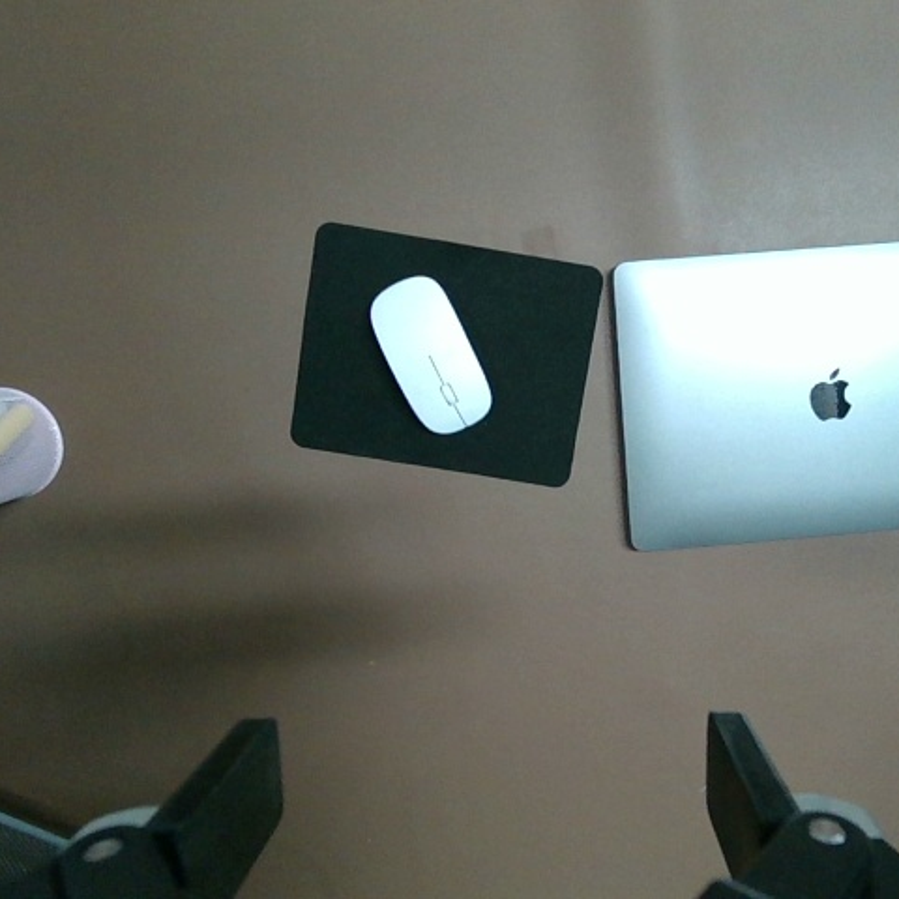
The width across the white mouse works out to six centimetres.
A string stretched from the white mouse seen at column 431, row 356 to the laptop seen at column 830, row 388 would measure twenty-nine centimetres.
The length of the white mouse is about eleven centimetres.
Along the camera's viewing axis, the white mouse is fifty centimetres out.
